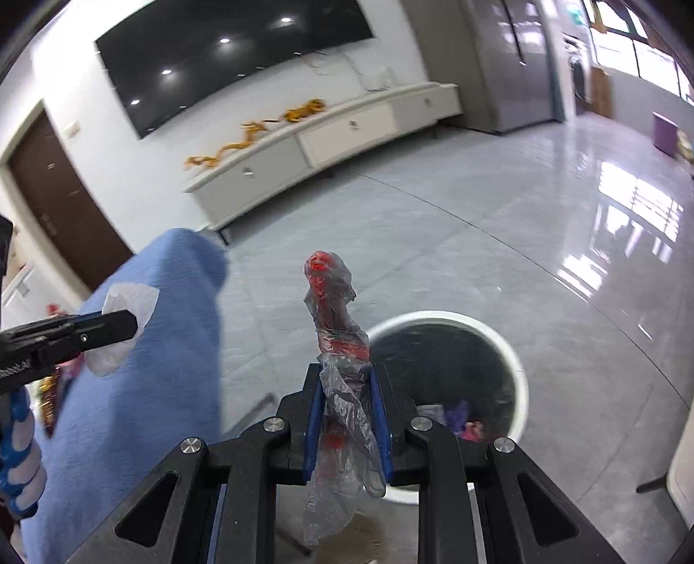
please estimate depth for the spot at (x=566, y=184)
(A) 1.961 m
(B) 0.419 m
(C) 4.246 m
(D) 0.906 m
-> D
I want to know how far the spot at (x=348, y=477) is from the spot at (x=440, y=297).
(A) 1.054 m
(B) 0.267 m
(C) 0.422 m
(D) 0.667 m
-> D
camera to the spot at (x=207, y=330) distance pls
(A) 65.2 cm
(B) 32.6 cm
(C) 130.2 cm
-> B
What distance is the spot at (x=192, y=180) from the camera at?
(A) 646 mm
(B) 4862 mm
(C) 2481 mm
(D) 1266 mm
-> D
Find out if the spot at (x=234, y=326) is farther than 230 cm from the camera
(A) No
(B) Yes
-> A
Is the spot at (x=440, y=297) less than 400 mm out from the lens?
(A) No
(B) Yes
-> A
